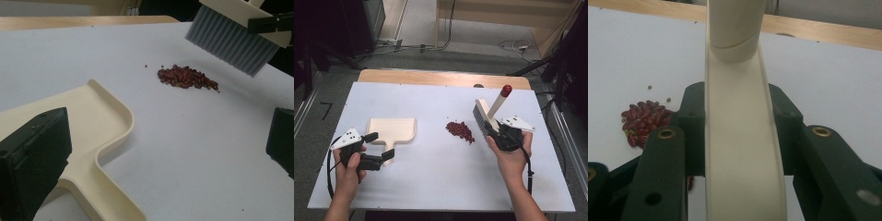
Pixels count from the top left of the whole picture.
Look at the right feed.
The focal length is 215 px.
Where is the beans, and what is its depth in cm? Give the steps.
Location: (644, 119)
Opposite edges: (626, 135), (660, 104)
Size in pixels = sqrt((660 - 626)^2 + (135 - 104)^2) = 46 px
True size ≈ 4.9 cm
Distance = focal length * true size / size in pixels = 215 * 4.9 / 46 = 22.9 cm
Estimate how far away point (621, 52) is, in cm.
31.9
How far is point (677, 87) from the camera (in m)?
0.268
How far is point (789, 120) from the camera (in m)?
0.079
